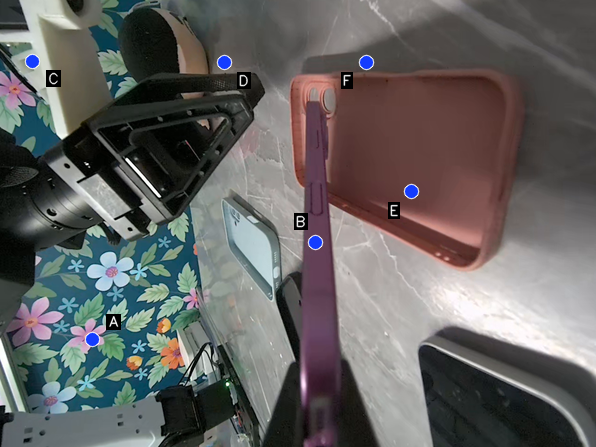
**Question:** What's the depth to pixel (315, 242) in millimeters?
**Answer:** Maybe 83 mm.

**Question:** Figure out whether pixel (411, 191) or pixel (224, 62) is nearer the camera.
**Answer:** It looks like pixel (411, 191) is nearer.

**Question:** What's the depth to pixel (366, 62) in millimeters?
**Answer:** I'd estimate 160 mm.

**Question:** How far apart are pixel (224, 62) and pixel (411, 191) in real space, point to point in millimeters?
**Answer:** approx 284 mm

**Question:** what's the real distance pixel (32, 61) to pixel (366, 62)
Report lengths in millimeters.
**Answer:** That's roughly 182 mm.

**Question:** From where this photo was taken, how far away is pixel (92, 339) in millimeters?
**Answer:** It's 803 mm away.

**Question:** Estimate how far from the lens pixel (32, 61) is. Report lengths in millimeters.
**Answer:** Close to 173 mm.

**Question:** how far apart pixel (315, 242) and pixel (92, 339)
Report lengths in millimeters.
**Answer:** About 909 mm apart.

